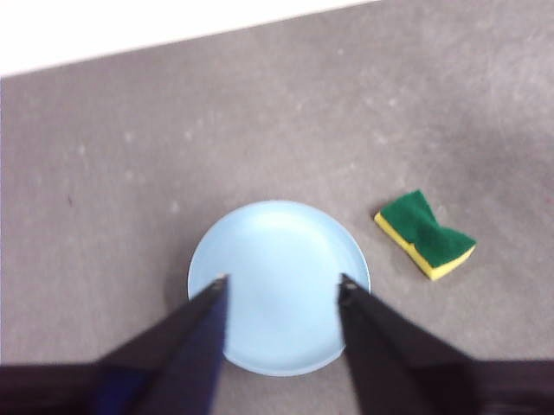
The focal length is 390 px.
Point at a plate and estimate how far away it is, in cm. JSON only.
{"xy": [279, 251], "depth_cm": 47.7}
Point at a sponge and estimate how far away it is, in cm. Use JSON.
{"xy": [424, 234], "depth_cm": 47.3}
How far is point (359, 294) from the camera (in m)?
0.11
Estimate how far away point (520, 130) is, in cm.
63.2
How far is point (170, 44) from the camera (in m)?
0.70
